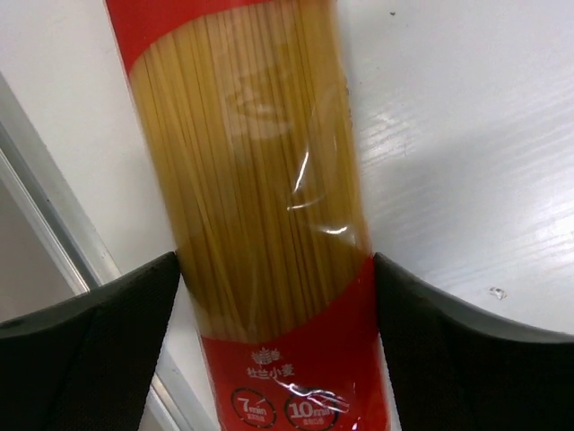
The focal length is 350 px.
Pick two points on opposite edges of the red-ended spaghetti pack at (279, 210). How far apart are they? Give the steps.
Actual size ~ 7.1 cm
Edge pixels: (171, 226), (361, 198)
Size in the image = sqrt((361 - 171)**2 + (226 - 198)**2) = 192 px
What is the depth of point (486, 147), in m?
0.131
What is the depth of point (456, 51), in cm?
12.4
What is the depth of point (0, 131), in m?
0.150
